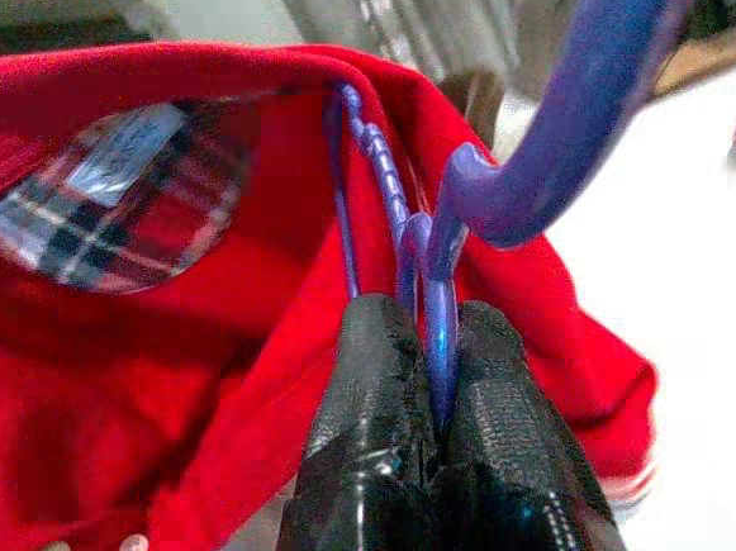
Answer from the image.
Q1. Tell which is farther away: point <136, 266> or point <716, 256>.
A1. When point <136, 266> and point <716, 256> are compared by camera distance, the farther is point <716, 256>.

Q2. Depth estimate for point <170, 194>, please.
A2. Point <170, 194> lies at roughly 8.7 inches from the camera.

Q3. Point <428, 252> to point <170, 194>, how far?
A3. In the real scene, point <428, 252> and point <170, 194> are separated by 6.9 inches, point to point.

